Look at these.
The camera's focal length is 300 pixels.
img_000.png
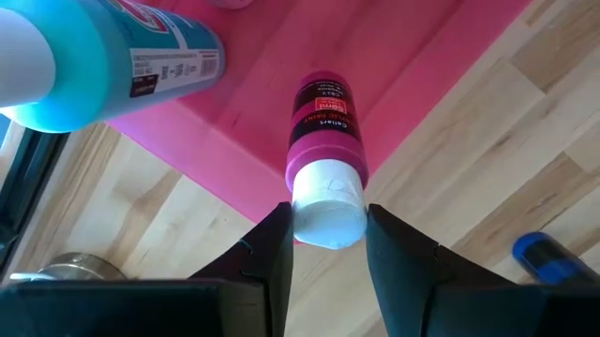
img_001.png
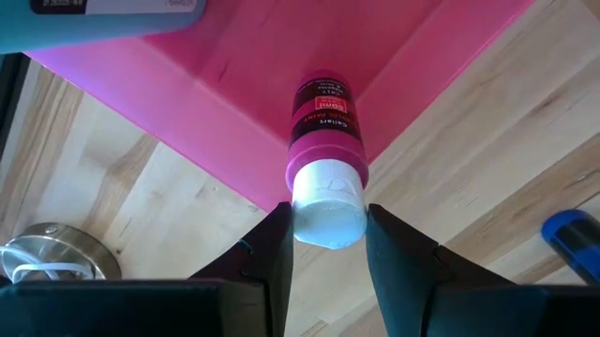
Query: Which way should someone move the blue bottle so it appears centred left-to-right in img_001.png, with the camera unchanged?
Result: right
